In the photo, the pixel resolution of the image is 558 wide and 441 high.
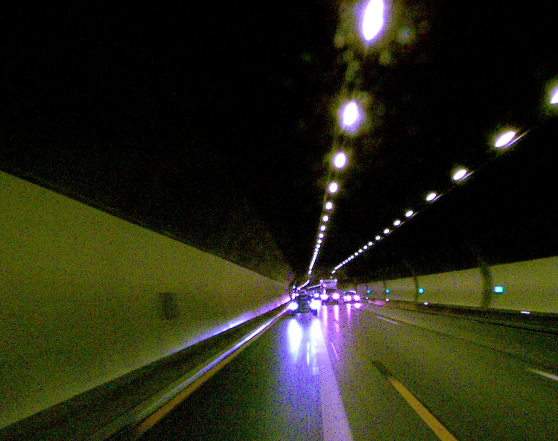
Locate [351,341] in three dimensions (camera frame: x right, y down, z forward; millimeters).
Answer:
(2062, 3442, 11639)

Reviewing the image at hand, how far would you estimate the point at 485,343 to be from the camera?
29.5ft

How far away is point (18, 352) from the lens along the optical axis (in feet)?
17.9

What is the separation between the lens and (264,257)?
97.7 feet

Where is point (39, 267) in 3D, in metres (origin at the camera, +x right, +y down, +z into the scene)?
(-3.36, 0.70, 6.24)

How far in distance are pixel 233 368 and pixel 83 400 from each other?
3611 millimetres

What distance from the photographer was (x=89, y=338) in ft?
23.5

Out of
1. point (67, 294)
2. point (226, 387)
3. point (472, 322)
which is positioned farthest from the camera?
point (472, 322)

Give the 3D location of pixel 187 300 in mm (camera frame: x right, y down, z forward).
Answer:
(-2796, 2498, 13092)

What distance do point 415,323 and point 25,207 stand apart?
12681mm

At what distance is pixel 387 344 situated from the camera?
10.3m

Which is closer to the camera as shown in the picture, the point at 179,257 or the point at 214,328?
the point at 179,257

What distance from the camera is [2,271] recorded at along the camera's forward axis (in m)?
5.50

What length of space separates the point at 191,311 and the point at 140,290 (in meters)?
3.83

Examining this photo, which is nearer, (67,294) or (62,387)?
(62,387)

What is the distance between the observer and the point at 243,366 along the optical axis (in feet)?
31.0

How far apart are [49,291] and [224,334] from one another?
10612 millimetres

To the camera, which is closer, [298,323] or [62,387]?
[62,387]

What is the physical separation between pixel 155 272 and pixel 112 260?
2.25 metres

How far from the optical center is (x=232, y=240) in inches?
724

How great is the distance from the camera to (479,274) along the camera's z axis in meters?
31.9

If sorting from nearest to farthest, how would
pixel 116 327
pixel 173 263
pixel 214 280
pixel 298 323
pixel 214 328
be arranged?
pixel 116 327
pixel 173 263
pixel 214 328
pixel 214 280
pixel 298 323

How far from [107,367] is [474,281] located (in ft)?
103
